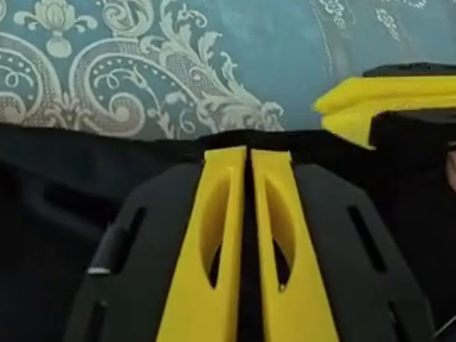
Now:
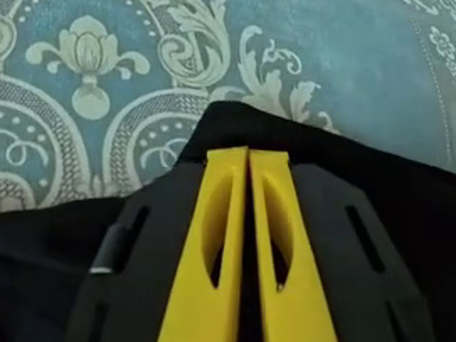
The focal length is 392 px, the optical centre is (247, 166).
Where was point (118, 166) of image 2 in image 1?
[79, 86]
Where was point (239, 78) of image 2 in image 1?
[160, 30]
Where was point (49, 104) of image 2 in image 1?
[31, 49]
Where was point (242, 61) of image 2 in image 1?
[162, 20]
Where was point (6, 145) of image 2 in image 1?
[4, 75]
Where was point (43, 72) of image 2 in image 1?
[26, 30]
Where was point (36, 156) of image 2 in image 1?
[25, 81]
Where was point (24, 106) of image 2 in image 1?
[14, 50]
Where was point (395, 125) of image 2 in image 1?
[283, 62]
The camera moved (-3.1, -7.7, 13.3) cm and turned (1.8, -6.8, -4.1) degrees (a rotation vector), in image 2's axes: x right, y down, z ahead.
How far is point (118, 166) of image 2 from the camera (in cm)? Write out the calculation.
Match in image 1: (79, 86)
Lens distortion: too large to triangulate
Depth by eye: about 25.3 cm
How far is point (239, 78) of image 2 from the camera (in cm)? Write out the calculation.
Match in image 1: (160, 30)
Lens distortion: too large to triangulate
Depth by eye: about 31.9 cm
